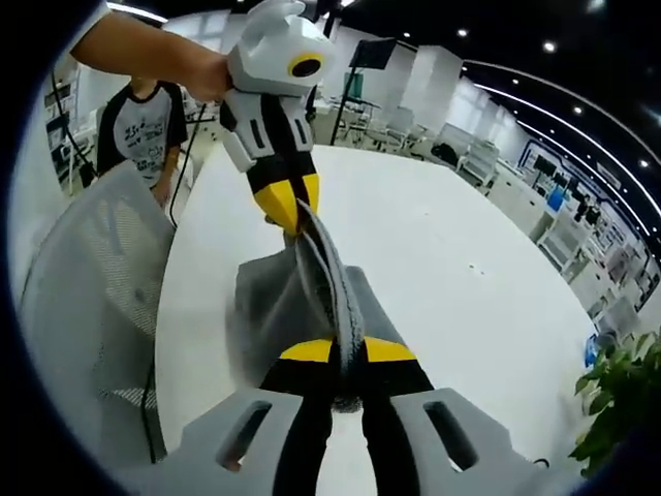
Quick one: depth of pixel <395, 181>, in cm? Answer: Around 69.5 cm.
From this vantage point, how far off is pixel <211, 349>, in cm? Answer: It's roughly 20.1 cm from the lens.
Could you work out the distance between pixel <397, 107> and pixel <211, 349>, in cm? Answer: Just about 386.4 cm.
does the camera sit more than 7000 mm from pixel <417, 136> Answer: No
